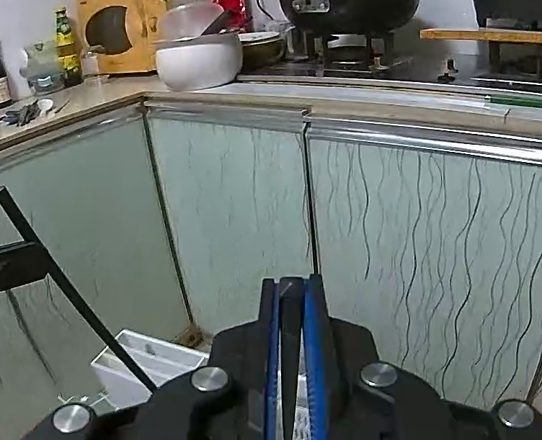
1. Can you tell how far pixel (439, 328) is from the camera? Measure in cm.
It's 71.6 centimetres away.
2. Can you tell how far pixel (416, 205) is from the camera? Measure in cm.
It's 64.8 centimetres away.
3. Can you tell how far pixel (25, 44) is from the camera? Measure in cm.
It's 118.9 centimetres away.
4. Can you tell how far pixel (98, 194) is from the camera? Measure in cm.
It's 95.0 centimetres away.
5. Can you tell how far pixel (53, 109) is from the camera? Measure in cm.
It's 91.9 centimetres away.
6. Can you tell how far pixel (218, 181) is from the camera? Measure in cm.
It's 92.2 centimetres away.
